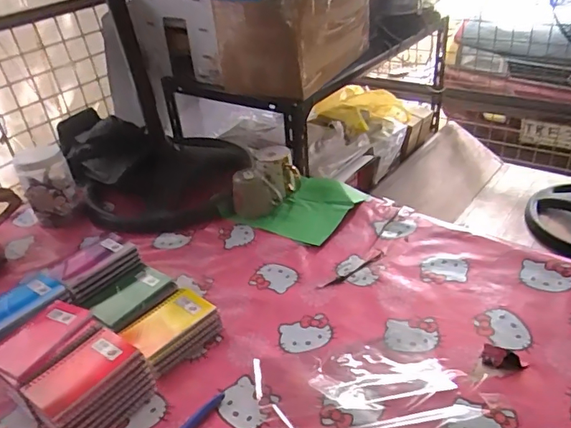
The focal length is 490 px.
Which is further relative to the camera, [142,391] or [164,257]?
[164,257]

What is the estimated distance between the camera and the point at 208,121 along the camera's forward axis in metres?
1.588

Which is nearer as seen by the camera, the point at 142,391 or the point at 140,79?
the point at 142,391

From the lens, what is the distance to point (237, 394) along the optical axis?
0.665 meters

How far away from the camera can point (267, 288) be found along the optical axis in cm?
83.5

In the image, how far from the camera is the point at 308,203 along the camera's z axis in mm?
1038

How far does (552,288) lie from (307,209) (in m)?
0.474

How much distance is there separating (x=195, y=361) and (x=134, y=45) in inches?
24.92

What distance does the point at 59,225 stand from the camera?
106.9cm

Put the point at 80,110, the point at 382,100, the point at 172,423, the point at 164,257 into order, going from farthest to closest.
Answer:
the point at 382,100 > the point at 80,110 > the point at 164,257 > the point at 172,423

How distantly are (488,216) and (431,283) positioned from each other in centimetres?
80.5

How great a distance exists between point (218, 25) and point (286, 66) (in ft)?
0.656

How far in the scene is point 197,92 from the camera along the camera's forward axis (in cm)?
127.7

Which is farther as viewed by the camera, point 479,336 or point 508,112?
point 508,112

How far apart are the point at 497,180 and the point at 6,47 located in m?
1.440

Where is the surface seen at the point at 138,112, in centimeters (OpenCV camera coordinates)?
(-37.9, -26.0, 128.2)

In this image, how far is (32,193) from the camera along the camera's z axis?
1.033 meters

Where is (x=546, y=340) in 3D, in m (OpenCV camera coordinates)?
(0.367, 0.178, 0.678)

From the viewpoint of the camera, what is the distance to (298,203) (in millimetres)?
1046

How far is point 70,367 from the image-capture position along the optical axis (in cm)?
64.9

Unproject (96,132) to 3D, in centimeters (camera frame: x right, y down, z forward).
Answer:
(-43.4, -18.7, 113.8)

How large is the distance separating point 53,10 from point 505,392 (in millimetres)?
1164

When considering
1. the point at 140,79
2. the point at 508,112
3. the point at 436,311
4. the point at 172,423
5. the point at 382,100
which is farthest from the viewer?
the point at 508,112
